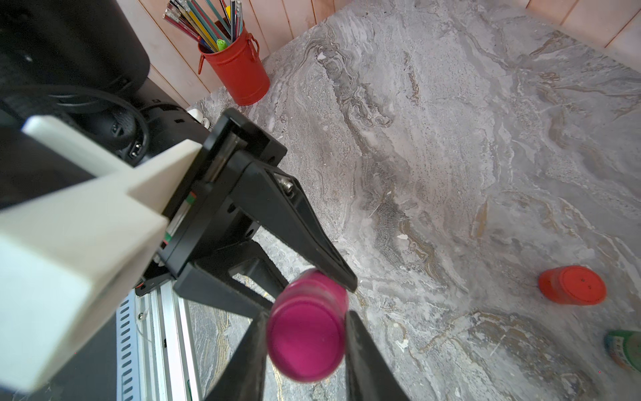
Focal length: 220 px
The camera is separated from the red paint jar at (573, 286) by 21.1 centimetres.
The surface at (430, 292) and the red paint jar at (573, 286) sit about 12.1 centimetres from each other.
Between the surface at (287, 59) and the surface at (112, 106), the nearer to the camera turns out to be the surface at (112, 106).
